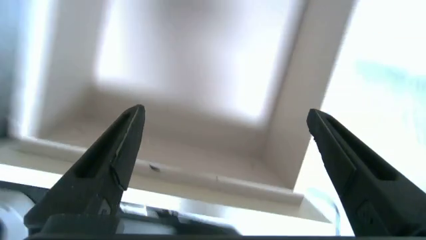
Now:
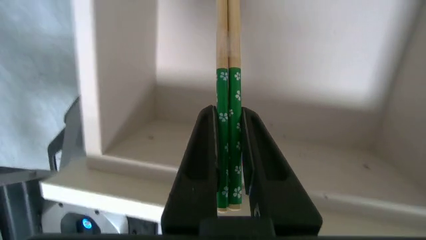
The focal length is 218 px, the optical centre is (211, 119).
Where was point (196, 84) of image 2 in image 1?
[130, 91]
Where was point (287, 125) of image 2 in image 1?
[201, 131]
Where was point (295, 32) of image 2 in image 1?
[210, 62]
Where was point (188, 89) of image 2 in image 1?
[122, 95]
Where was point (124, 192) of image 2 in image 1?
[58, 166]
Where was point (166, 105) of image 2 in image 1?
[100, 107]
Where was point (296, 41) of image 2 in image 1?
[210, 68]
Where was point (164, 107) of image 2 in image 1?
[97, 109]
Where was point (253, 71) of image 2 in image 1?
[177, 86]
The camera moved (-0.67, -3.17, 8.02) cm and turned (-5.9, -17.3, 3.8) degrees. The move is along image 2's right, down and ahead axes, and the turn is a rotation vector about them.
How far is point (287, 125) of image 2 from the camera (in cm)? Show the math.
Match in image 1: (201, 131)
Lens distortion: small
Without the rotation = (201, 131) rotated by (5.9, 17.3, -3.8) degrees = (268, 107)
Shift in x = 268 - 287 = -19 px
Pixels from centre = 268 - 211 = 57 px
Depth = (focal length · move right - pixels from centre · move ahead) / shift = (218 · (-0.67) - 57 · 8.02) / (-19) = (-146.06 - 457.14) / (-19) = -603.2 / (-19) = 31.7 cm
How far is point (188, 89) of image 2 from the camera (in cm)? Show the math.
Match in image 1: (122, 95)
Lens distortion: small
Without the rotation = (122, 95) rotated by (5.9, 17.3, -3.8) degrees = (190, 78)
Shift in y = 78 - 89 = -11 px
Pixels from centre = 78 - 119 = -41 px
Depth = (focal length · move down - pixels from centre · move ahead) / shift = (218 · (-3.17) - (-41) · 8.02) / (-11) = (-691.06 - (-328.82)) / (-11) = -362.24 / (-11) = 32.9 cm
